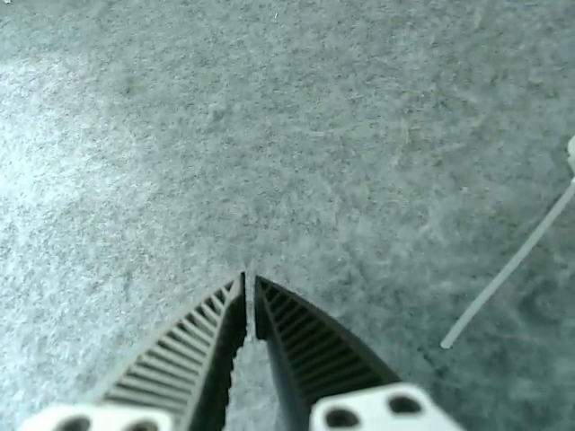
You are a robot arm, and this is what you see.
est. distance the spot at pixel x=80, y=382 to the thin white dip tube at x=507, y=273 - 0.191 m
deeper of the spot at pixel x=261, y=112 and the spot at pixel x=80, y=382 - The spot at pixel x=261, y=112
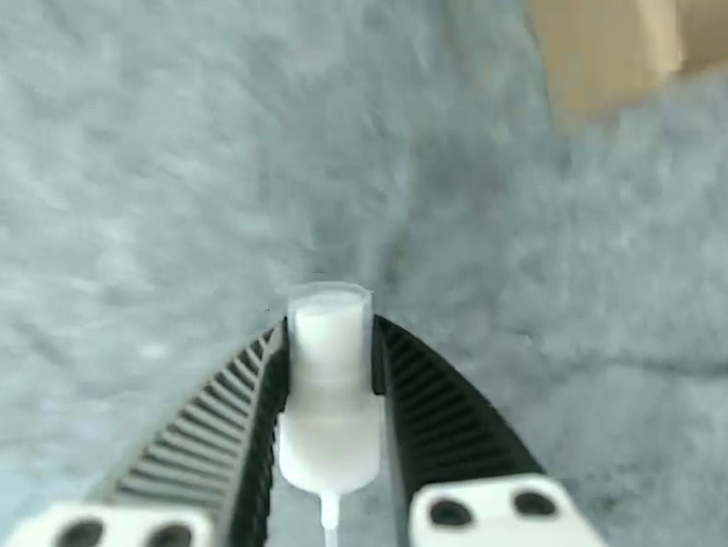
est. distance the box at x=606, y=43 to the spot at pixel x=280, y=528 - 0.159 m
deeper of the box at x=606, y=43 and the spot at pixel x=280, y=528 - The spot at pixel x=280, y=528
